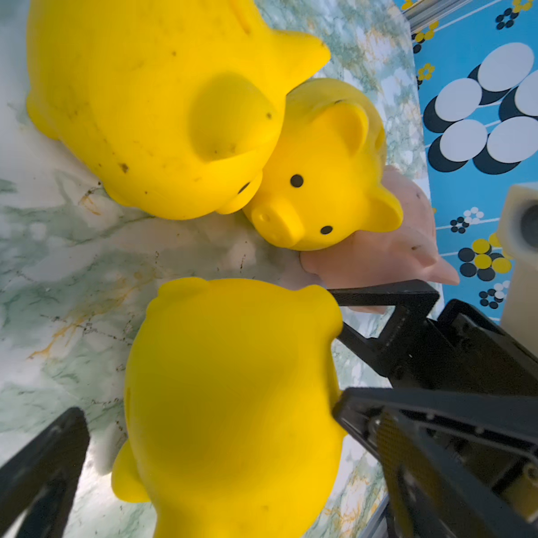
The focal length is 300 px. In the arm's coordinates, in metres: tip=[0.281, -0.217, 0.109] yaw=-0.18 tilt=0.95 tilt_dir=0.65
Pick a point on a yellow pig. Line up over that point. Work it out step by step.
Yellow pig: at (321, 197)
Going straight down, the gripper lands at: (191, 410)
Error right in the picture ≈ 0.089 m
Error up in the picture ≈ 0.097 m
Picture right, in the arm's axes = (cos(yaw), sin(yaw)) = (cos(-0.18), sin(-0.18)) = (0.984, -0.179)
Picture up, in the arm's axes = (-sin(yaw), cos(yaw)) = (0.179, 0.984)
Move = error right * picture right + error up * picture up = 0.089 * (0.984, -0.179) + 0.097 * (0.179, 0.984) = (0.105, 0.080) m
Goal = tip + move = (0.281, -0.217) + (0.105, 0.080) = (0.386, -0.137) m
Length of the move = sqrt(0.105^2 + 0.080^2) = 0.132 m
Already lined up (within 0.02 m)? 0.132 >= 0.02, so no
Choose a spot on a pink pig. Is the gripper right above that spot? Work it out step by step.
Pink pig: at (375, 258)
Going straight down, the gripper lands at: (191, 410)
Error right in the picture ≈ 0.171 m
Error up in the picture ≈ 0.071 m
Picture right, in the arm's axes = (cos(yaw), sin(yaw)) = (cos(-0.18), sin(-0.18)) = (0.984, -0.179)
Picture up, in the arm's axes = (-sin(yaw), cos(yaw)) = (0.179, 0.984)
Move = error right * picture right + error up * picture up = 0.171 * (0.984, -0.179) + 0.071 * (0.179, 0.984) = (0.181, 0.039) m
Goal = tip + move = (0.281, -0.217) + (0.181, 0.039) = (0.462, -0.178) m
Length of the move = sqrt(0.181^2 + 0.039^2) = 0.185 m
Lined up (within 0.02 m)? 0.185 >= 0.02, so no
